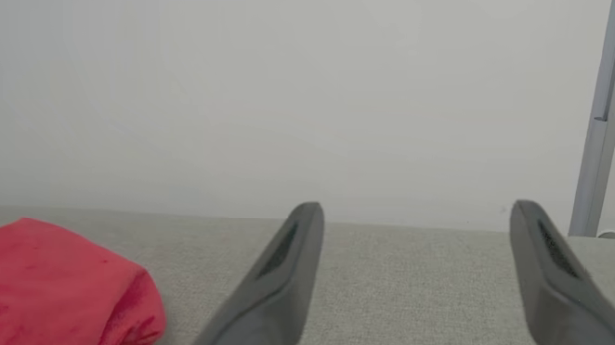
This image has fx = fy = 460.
Euclidean distance the spot at pixel column 121, row 108 to the spot at pixel column 29, row 121 (cm): 14.2
the spot at pixel column 258, row 137 observed depth (cm): 68.1
farther from viewpoint the spot at pixel column 121, row 108 vs the spot at pixel column 586, row 88: spot at pixel column 121, row 108
camera range to the spot at pixel column 197, row 317 (cm): 37.8
the spot at pixel column 338, row 207 depth estimate (cm): 69.7
the spot at pixel column 461, row 308-the spot at pixel column 29, row 121 closer to camera: spot at pixel column 461, row 308
